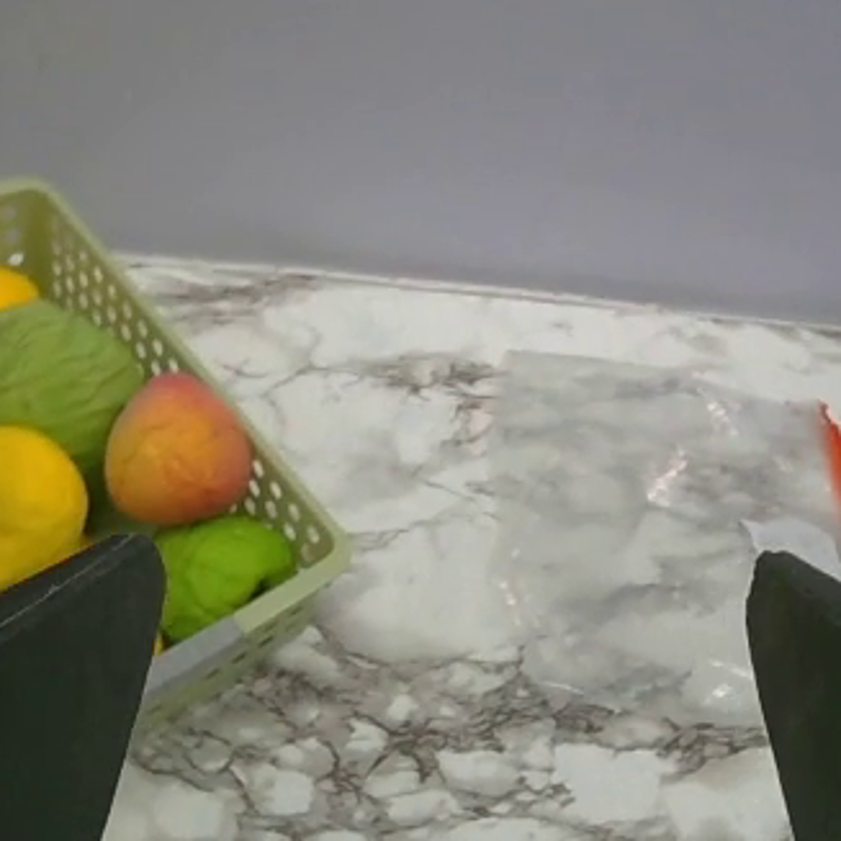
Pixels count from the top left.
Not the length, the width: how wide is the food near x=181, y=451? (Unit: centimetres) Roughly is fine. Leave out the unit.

6

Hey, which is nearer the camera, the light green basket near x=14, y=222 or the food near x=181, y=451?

food

